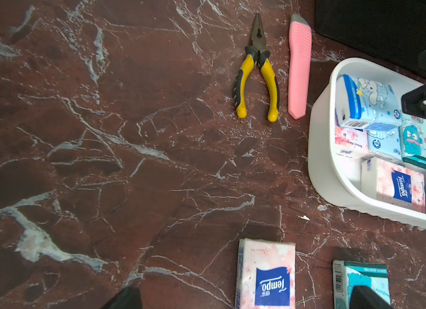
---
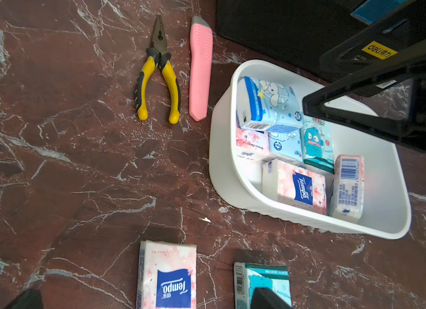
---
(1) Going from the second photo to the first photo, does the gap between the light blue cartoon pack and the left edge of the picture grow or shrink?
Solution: grow
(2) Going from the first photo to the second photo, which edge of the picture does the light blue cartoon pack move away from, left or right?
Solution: right
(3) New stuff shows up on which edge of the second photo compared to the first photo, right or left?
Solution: right
